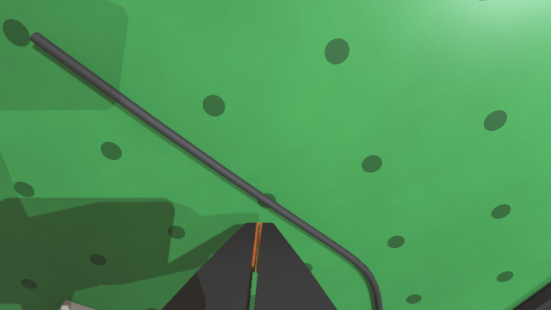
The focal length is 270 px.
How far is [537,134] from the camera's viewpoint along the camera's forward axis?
11.0 cm

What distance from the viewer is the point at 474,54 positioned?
0.096 m

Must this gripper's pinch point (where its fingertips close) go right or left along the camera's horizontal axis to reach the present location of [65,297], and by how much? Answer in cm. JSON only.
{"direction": "left", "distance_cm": 11.8}

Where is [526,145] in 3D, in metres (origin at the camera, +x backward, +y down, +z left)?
(-0.113, -0.004, -0.105)

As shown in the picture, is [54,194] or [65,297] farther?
[65,297]

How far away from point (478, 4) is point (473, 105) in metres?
0.036

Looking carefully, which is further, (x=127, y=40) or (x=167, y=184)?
(x=167, y=184)

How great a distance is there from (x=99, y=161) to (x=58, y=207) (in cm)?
3.7

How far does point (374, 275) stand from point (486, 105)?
0.101m

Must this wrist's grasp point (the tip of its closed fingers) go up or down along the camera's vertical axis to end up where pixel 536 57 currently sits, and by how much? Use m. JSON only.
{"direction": "up", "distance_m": 0.067}

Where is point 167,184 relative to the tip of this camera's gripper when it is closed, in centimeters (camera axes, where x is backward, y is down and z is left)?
(0.0, -1.9, 4.2)

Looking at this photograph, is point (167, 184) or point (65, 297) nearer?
point (167, 184)

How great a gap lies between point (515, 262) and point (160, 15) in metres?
0.204

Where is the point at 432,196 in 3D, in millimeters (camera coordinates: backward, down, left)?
(-125, 19, -73)

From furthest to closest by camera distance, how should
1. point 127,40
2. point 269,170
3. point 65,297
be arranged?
point 65,297, point 269,170, point 127,40

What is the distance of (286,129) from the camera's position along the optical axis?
0.110m

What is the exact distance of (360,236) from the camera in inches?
5.38

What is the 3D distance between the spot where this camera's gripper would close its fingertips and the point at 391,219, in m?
0.064

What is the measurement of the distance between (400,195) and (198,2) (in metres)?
0.114

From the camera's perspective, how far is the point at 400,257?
0.143m

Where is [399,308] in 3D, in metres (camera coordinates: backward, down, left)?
(-0.164, 0.093, -0.076)

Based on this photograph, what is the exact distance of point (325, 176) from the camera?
4.74 inches

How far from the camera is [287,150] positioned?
0.114 m

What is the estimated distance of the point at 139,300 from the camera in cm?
16.1

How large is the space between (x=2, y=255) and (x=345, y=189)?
0.184 metres

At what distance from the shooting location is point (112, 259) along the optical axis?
0.477 ft

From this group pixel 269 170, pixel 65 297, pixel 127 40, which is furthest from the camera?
pixel 65 297
